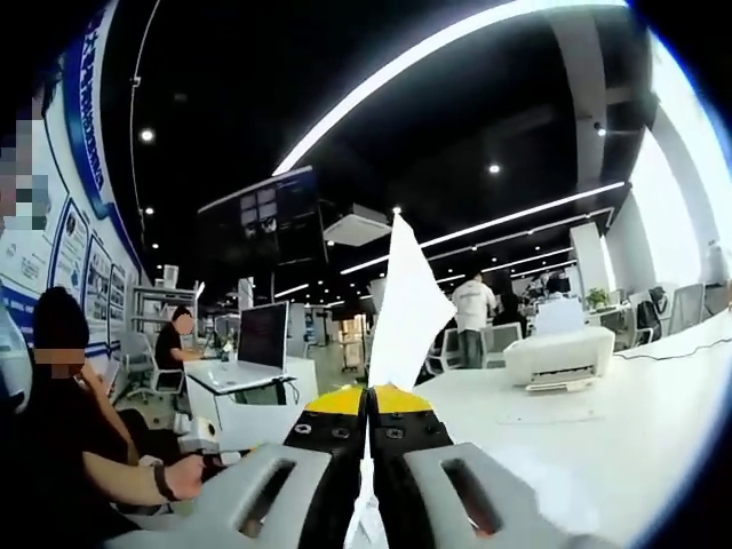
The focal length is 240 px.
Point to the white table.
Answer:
(595, 435)

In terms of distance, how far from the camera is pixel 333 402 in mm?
90

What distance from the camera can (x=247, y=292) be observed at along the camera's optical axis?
3342 millimetres

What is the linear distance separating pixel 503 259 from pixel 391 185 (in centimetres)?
396.5

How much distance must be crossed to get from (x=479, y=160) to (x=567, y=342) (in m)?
2.811

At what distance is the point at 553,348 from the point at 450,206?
138.75 inches

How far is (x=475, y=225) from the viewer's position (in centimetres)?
408.5

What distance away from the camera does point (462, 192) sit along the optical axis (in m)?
3.344

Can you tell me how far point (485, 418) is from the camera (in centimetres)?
50.5

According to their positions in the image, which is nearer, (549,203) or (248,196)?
(248,196)

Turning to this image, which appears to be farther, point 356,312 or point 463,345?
point 356,312

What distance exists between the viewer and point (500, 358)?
2.003 meters

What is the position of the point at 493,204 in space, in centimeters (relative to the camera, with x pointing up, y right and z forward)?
(126.7, 217.5, 358.6)

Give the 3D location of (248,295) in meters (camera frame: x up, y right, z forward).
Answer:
(-0.266, -1.778, 3.335)

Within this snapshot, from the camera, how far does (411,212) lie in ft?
12.848

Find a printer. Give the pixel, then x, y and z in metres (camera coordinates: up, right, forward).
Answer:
[561,357], at (-0.267, 0.654, 0.582)

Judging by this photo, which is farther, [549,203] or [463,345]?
[549,203]

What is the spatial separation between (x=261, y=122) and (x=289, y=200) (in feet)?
6.311

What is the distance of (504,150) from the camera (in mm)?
2357
